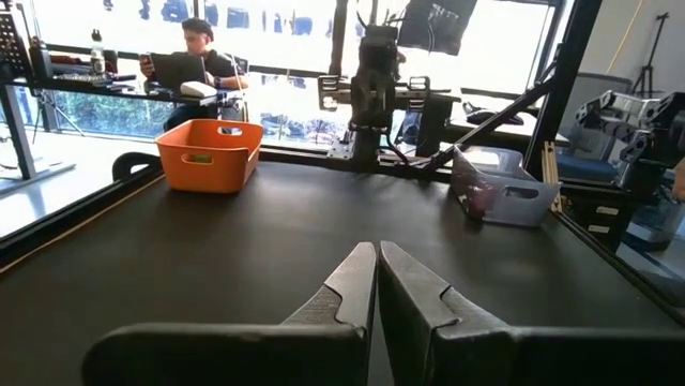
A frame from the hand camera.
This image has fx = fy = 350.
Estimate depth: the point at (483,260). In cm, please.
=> Approximately 45.3 centimetres
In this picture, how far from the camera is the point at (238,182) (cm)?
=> Approximately 56.0 centimetres
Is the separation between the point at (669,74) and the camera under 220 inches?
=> Yep
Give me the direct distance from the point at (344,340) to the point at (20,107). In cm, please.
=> Approximately 333.3 centimetres
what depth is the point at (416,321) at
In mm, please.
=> Approximately 66 millimetres
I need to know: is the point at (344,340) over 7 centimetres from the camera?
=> Nope
